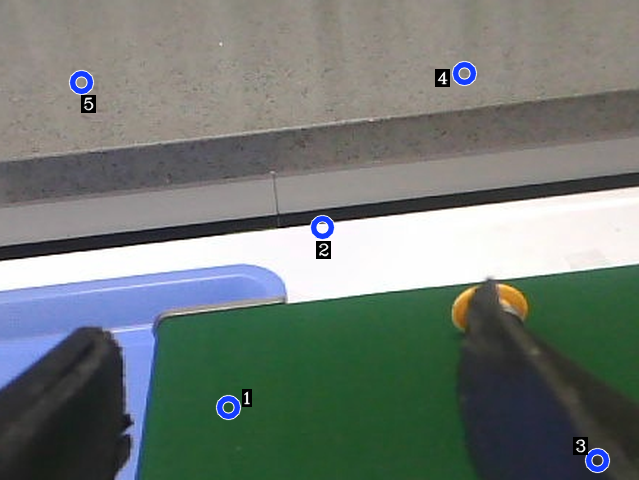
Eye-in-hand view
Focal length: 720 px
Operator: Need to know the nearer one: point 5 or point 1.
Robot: point 1
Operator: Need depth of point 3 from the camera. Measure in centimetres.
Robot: approx. 8.1 centimeters
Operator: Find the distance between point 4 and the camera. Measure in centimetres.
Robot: approx. 61.9 centimeters
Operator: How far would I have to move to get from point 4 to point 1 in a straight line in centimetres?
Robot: approx. 37.6 centimeters
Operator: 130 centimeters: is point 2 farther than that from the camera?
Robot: no
